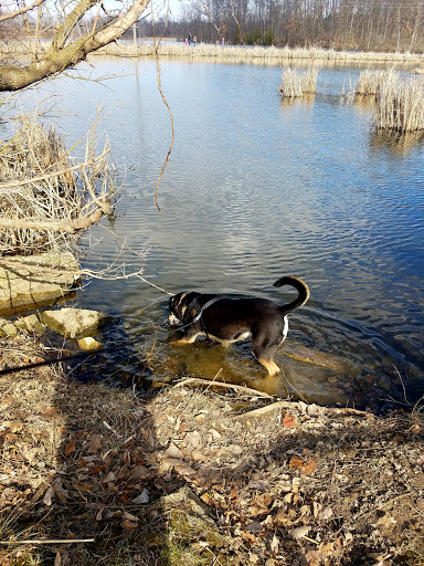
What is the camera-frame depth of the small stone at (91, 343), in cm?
522.3
